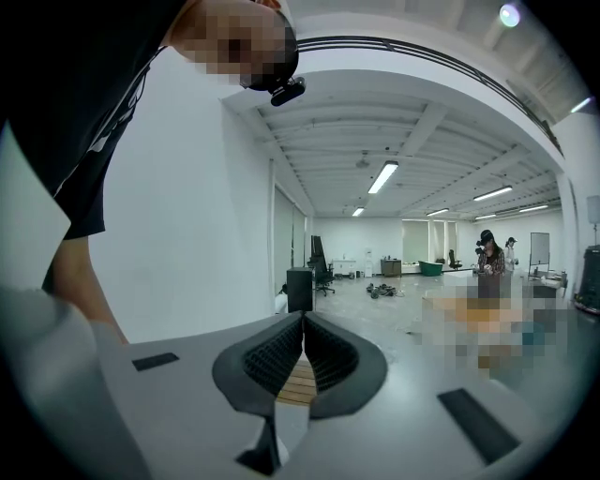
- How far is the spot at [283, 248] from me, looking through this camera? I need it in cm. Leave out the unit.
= 315.0
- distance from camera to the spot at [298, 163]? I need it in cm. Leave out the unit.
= 234.9
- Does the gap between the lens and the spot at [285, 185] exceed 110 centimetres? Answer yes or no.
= yes
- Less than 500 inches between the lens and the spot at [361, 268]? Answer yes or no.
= yes
